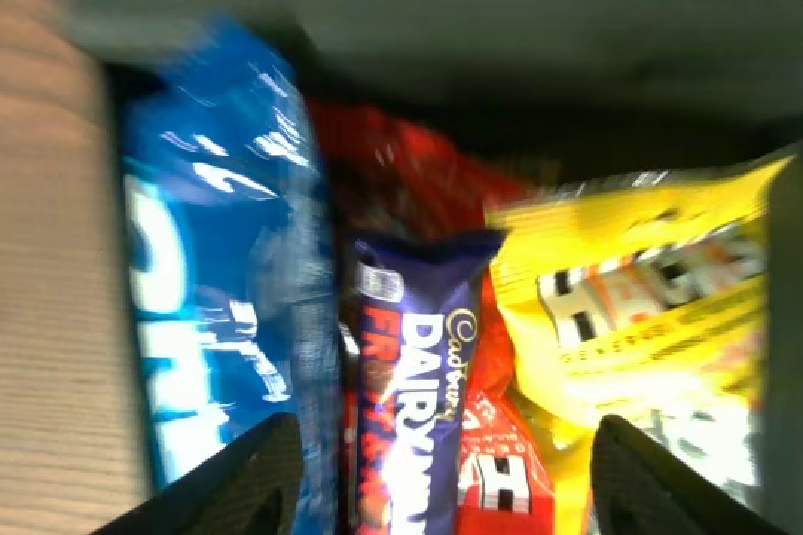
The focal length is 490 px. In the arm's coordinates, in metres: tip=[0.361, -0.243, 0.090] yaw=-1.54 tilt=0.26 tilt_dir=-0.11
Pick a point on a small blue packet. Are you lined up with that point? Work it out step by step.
Small blue packet: pixel (225, 186)
Going straight down, the gripper lands at: (433, 375)
Gap right in the image: about -0.044 m
Gap up in the image: about 0.048 m
Image right, in the arm's axes = (cos(yaw), sin(yaw)) = (cos(-1.54), sin(-1.54)) = (0.031, -1.000)
Image up, in the arm's axes = (-sin(yaw), cos(yaw)) = (1.000, 0.031)
Move = gap right * image right + gap up * image up = -0.044 * (0.031, -1.000) + 0.048 * (1.000, 0.031) = (0.047, 0.045) m
Target = tip + move = (0.361, -0.243) + (0.047, 0.045) = (0.408, -0.198) m
Distance to move = sqrt(0.047^2 + 0.045^2) = 0.065 m
Lined up (within 0.02 m)? 0.065 >= 0.02, so no
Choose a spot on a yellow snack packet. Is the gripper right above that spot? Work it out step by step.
Yellow snack packet: pixel (628, 268)
Going straight down, the gripper lands at: (433, 375)
Gap right in the image: about 0.060 m
Gap up in the image: about 0.023 m
Image right, in the arm's axes = (cos(yaw), sin(yaw)) = (cos(-1.54), sin(-1.54)) = (0.031, -1.000)
Image up, in the arm's axes = (-sin(yaw), cos(yaw)) = (1.000, 0.031)
Move = gap right * image right + gap up * image up = 0.060 * (0.031, -1.000) + 0.023 * (1.000, 0.031) = (0.025, -0.059) m
Target = tip + move = (0.361, -0.243) + (0.025, -0.059) = (0.386, -0.302) m
Distance to move = sqrt(0.025^2 + (-0.059)^2) = 0.064 m
Lined up (within 0.02 m)? 0.064 >= 0.02, so no
